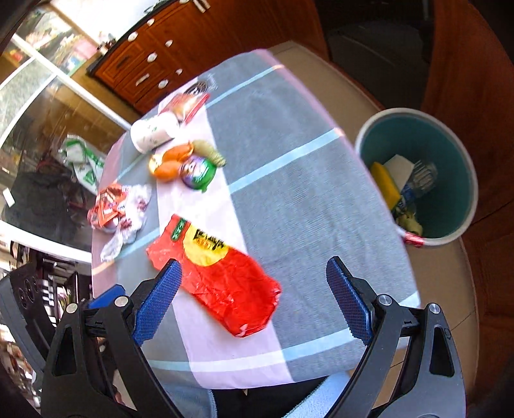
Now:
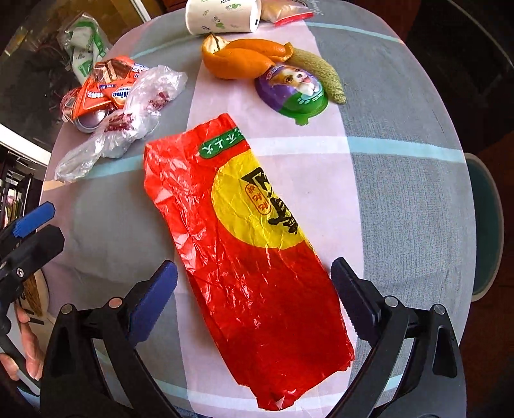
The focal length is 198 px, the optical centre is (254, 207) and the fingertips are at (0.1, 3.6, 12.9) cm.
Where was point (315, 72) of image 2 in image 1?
[204, 154]
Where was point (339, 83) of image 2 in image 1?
[217, 154]
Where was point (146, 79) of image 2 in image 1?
[130, 197]
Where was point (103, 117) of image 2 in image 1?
[117, 222]
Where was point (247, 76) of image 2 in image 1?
[175, 176]
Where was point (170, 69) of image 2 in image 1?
[140, 185]
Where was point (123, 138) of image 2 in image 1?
[130, 231]
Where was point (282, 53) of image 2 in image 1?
[188, 150]
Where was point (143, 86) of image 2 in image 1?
[130, 201]
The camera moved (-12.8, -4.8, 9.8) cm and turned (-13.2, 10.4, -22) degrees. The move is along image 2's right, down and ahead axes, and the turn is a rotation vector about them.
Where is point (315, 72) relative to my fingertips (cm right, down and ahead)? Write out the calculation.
In image 1: (204, 154)
Lens distortion: too large to triangulate
Estimated depth ≈ 14.0 cm
Right of the camera ≈ 5.4 cm
Down from the camera ≈ -11.9 cm
From the fingertips = (right, down, depth) - fingertips = (5.4, -11.9, 14.0) - (0.1, 3.6, 12.9) = (5.3, -15.5, 1.1) cm
Between the fingers? no
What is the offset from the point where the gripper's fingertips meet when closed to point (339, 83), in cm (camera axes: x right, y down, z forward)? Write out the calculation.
In image 1: (217, 154)
Lens distortion: too large to triangulate
Estimated depth ≈ 13.6 cm
Right of the camera ≈ 7.4 cm
Down from the camera ≈ -10.8 cm
From the fingertips = (right, down, depth) - fingertips = (7.4, -10.8, 13.6) - (0.1, 3.6, 12.9) = (7.3, -14.4, 0.7) cm
Between the fingers? no
